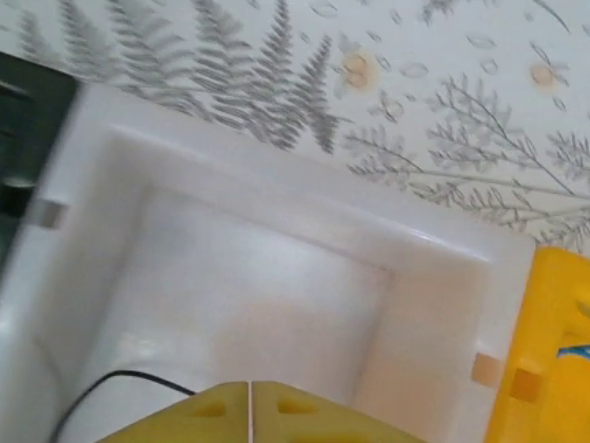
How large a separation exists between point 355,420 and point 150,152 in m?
0.09

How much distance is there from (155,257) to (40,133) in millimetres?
81

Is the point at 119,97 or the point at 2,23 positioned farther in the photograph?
the point at 2,23

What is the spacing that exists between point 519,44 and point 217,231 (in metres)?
0.15

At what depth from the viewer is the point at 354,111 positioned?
0.22 metres

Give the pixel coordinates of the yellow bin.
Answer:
(568, 328)

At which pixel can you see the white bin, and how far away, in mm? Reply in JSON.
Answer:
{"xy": [402, 286], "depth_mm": 204}

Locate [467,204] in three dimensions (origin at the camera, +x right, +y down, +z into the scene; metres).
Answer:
(0.068, -0.007, 0.220)

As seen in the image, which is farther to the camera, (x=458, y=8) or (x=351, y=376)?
(x=458, y=8)

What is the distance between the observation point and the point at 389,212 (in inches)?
5.36

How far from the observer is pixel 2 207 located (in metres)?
0.13

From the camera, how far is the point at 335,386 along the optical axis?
7.98 inches

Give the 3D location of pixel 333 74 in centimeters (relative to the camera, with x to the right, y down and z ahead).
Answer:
(1.6, -6.0, 22.0)

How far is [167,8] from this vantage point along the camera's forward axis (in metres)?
0.21

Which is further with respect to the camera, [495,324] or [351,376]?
[351,376]

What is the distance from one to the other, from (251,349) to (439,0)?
0.16 m

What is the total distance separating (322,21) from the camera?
0.728ft

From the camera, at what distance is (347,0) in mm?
224

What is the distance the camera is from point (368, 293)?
208 mm

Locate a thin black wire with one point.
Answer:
[123,373]
